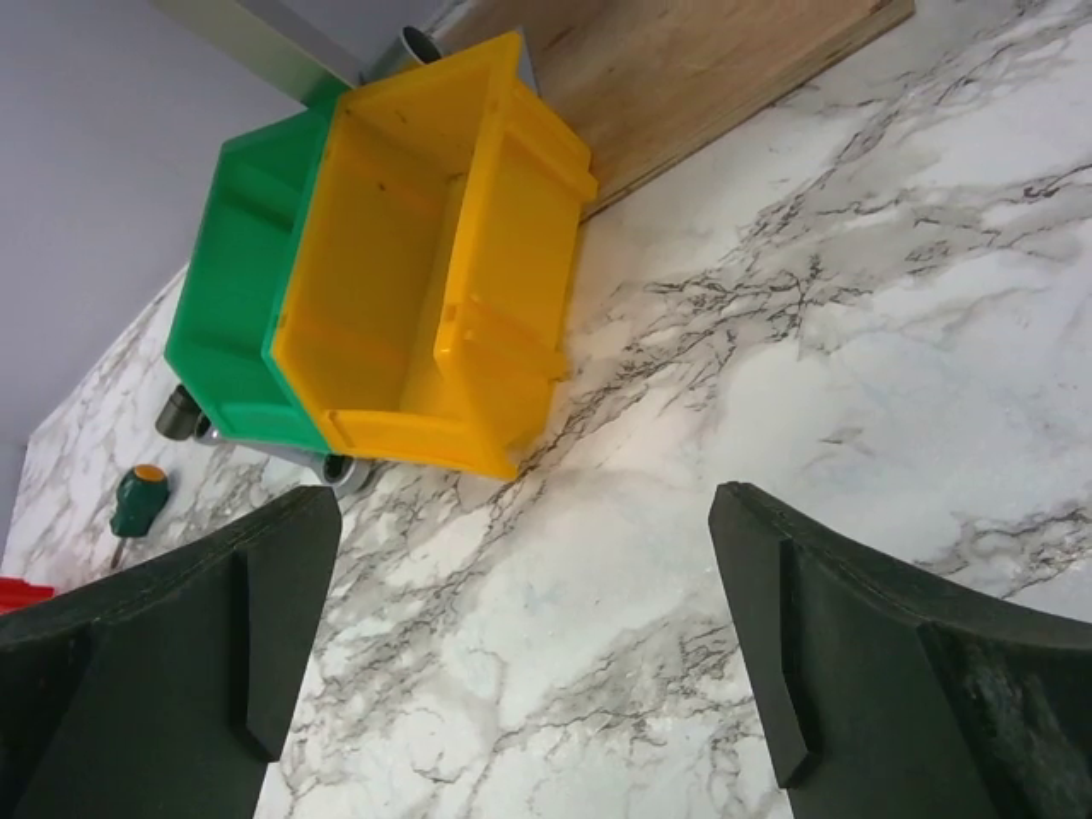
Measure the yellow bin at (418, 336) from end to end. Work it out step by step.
Real size ≈ 18.5 cm
Edges: (401, 458), (471, 48)
Apparent size = sqrt((471 - 401)^2 + (458 - 48)^2) = 416 px
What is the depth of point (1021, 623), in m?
0.071
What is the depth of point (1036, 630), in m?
0.068
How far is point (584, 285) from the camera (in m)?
0.334
